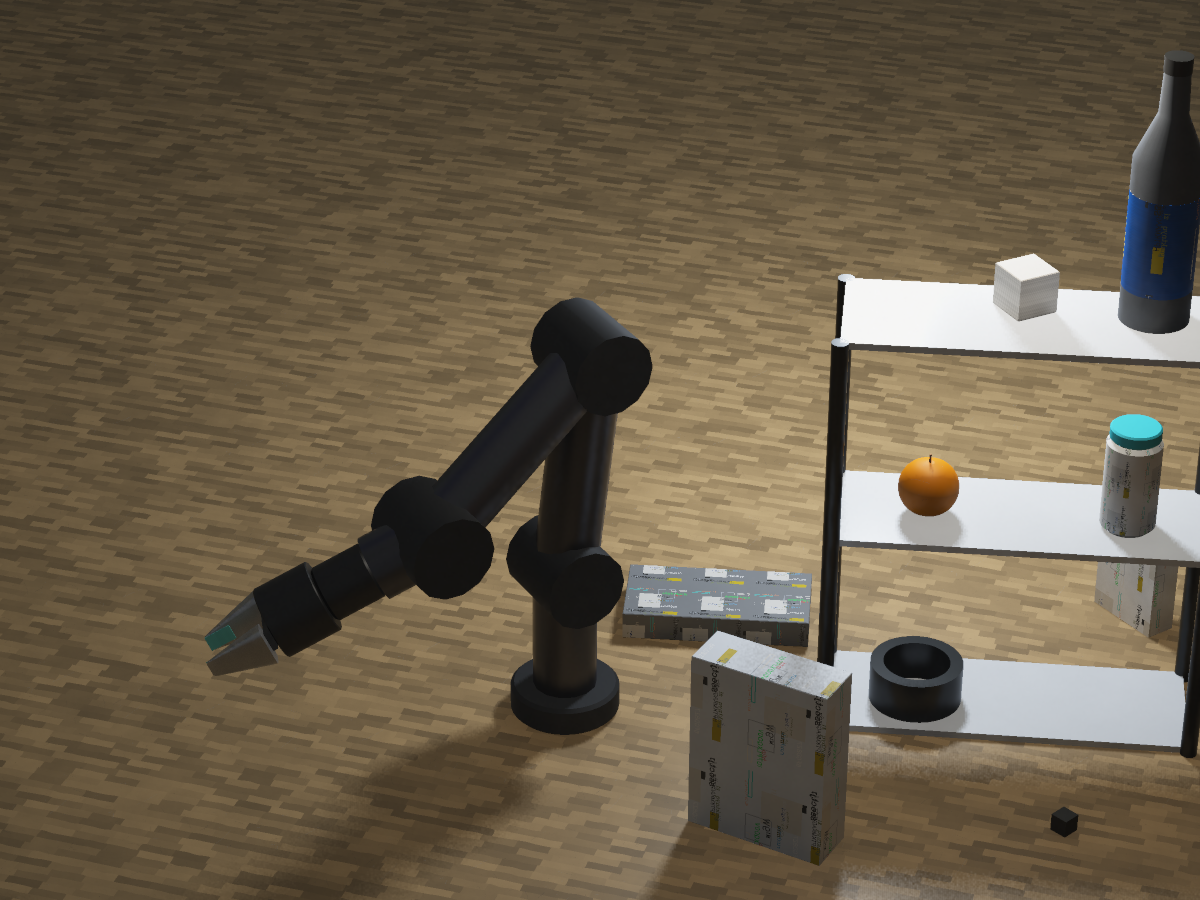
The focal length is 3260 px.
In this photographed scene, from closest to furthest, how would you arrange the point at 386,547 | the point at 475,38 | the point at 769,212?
the point at 386,547 → the point at 769,212 → the point at 475,38

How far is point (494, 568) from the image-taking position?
396.5 cm

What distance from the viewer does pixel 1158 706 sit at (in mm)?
3698

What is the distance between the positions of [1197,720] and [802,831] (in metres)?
0.486

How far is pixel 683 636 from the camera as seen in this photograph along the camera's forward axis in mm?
3824

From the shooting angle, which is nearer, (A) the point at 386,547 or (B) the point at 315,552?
(A) the point at 386,547

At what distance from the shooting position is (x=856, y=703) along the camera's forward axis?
3701 millimetres

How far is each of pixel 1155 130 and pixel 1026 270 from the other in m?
0.211

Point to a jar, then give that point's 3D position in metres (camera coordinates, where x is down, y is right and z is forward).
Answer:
[1131,476], at (0.029, 0.572, 3.505)

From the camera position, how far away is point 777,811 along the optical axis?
3446 millimetres

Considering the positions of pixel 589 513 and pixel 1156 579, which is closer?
pixel 589 513

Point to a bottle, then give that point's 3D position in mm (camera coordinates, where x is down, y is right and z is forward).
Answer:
[1163,211], at (-247, 584, 3373)

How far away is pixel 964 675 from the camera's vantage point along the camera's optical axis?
147.69 inches

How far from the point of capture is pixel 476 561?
3.399 metres

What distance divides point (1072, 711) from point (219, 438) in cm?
121.0

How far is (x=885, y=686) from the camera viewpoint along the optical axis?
3663 millimetres

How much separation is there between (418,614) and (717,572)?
0.361m

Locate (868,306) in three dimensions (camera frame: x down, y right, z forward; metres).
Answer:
(-0.154, 0.288, 3.496)

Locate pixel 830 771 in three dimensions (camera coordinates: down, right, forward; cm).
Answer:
(33.6, 24.1, 340.5)
